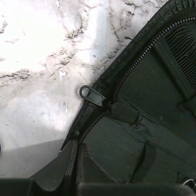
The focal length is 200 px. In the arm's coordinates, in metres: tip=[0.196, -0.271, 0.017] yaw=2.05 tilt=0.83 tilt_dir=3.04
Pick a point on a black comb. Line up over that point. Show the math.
Black comb: pixel (187, 63)
Where the gripper would land: (73, 146)
Gap right in the image ≈ 0.095 m
Gap up in the image ≈ 0.064 m
Image right, in the arm's axes = (cos(yaw), sin(yaw)) = (cos(2.05), sin(2.05)) = (-0.461, 0.887)
Image up, in the arm's axes = (-sin(yaw), cos(yaw)) = (-0.887, -0.461)
Move = gap right · image right + gap up · image up = 0.095 · (-0.461, 0.887) + 0.064 · (-0.887, -0.461) = (-0.101, 0.055) m
New position = tip + move = (0.196, -0.271) + (-0.101, 0.055) = (0.095, -0.216) m
Distance to move = √((-0.101)² + 0.055²) = 0.115 m
Lined up before moving (within 0.02 m)? 0.115 ≥ 0.02, so no
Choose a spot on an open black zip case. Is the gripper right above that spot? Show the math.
Open black zip case: pixel (149, 131)
Where the gripper would land: (73, 146)
Gap right in the image ≈ 0.078 m
Gap up in the image ≈ 0.003 m
Image right, in the arm's axes = (cos(yaw), sin(yaw)) = (cos(2.05), sin(2.05)) = (-0.461, 0.887)
Image up, in the arm's axes = (-sin(yaw), cos(yaw)) = (-0.887, -0.461)
Move = gap right · image right + gap up · image up = 0.078 · (-0.461, 0.887) + 0.003 · (-0.887, -0.461) = (-0.039, 0.068) m
New position = tip + move = (0.196, -0.271) + (-0.039, 0.068) = (0.157, -0.203) m
Distance to move = √((-0.039)² + 0.068²) = 0.078 m
Lined up (within 0.02 m)? 0.078 ≥ 0.02, so no
